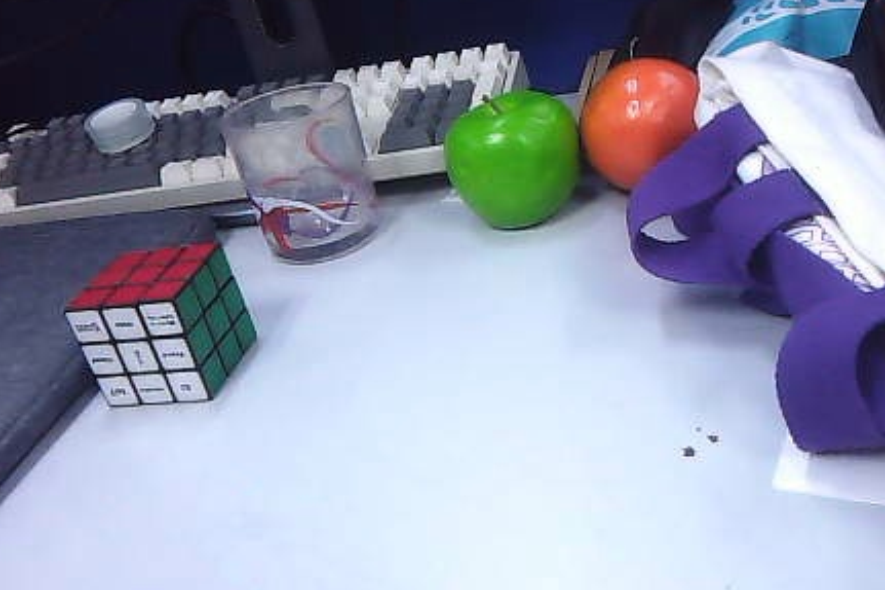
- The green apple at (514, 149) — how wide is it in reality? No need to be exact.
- 7 centimetres
